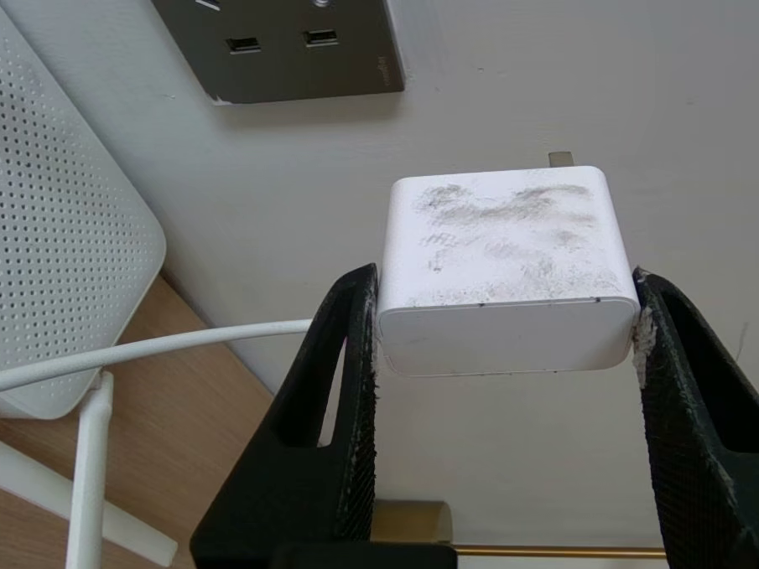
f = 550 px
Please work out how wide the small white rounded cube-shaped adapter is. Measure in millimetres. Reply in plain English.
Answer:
Best guess: 55mm.
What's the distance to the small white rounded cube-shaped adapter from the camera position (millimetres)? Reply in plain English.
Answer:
Depth: 118mm.
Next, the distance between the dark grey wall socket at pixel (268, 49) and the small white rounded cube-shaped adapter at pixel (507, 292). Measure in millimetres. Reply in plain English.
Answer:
It comes to 140mm.
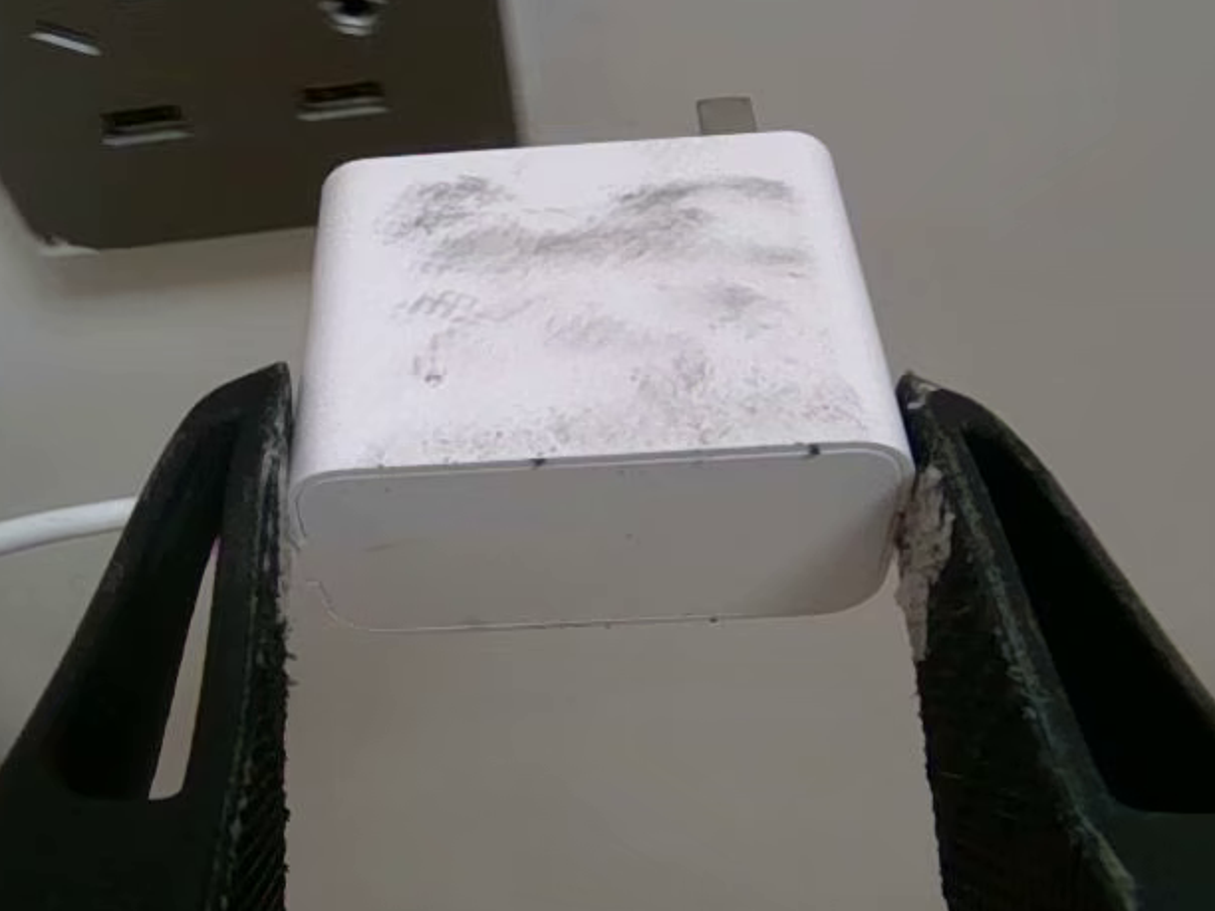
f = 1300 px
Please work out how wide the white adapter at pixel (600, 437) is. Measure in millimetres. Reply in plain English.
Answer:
Best guess: 55mm.
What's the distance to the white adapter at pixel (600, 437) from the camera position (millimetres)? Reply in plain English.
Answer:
Depth: 118mm.
